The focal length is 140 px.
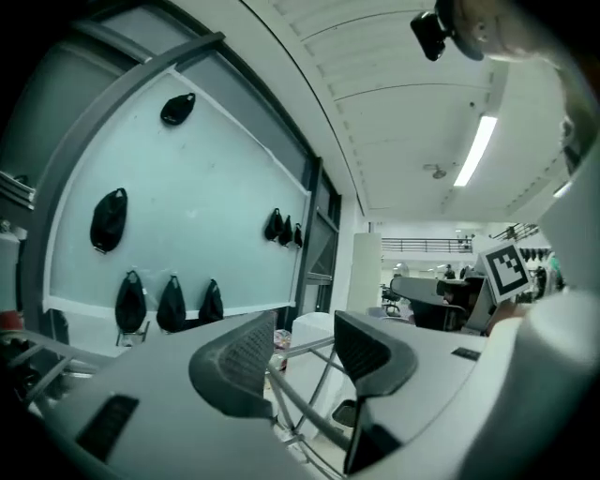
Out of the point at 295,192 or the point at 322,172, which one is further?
the point at 322,172

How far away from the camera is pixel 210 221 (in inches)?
27.49

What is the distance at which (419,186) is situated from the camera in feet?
6.951

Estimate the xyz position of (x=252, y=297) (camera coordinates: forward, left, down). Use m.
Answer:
(0.954, 0.363, 0.406)

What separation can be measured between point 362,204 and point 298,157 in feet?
6.268

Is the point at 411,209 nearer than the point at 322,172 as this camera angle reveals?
No

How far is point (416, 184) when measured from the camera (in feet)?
6.890

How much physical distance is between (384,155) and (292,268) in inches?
81.00

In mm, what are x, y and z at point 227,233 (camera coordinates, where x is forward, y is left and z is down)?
(792, 454, -45)

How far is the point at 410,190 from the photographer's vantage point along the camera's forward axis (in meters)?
2.328

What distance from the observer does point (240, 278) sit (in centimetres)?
87.2

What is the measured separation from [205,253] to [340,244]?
193.6cm

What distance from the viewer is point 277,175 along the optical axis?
3.806 ft

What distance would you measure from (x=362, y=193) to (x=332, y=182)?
0.865m

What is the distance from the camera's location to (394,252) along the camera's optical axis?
7.050 metres

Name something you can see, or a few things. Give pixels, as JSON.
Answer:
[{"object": "ceiling strip light", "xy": [477, 151]}]

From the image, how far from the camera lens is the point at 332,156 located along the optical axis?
168.2cm
